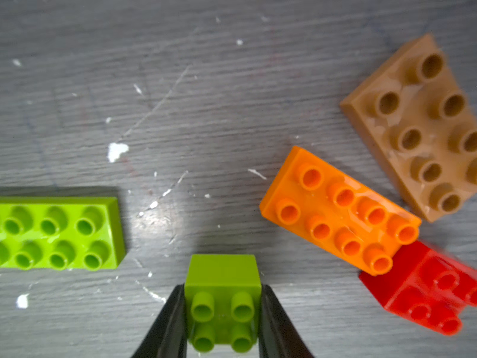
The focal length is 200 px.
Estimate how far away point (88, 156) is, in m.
0.089
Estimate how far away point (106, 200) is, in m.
0.090
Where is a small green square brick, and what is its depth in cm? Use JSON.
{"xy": [222, 272], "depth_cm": 8.6}
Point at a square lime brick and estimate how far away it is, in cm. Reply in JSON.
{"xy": [222, 297], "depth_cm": 8.1}
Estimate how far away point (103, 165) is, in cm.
9.0
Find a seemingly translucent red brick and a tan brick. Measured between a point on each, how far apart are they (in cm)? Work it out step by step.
Seemingly translucent red brick: pixel (428, 291), depth ≈ 8.4 cm
Tan brick: pixel (425, 130), depth ≈ 7.3 cm
Offset in the image plane ≈ 6.2 cm
Depth offset = 8.4 - 7.3 = 1.1 cm
Straight-line distance = sqrt(offset in the image plane^2 + depth offset^2) = sqrt(6.2^2 + 1.1^2) = 6.3 cm
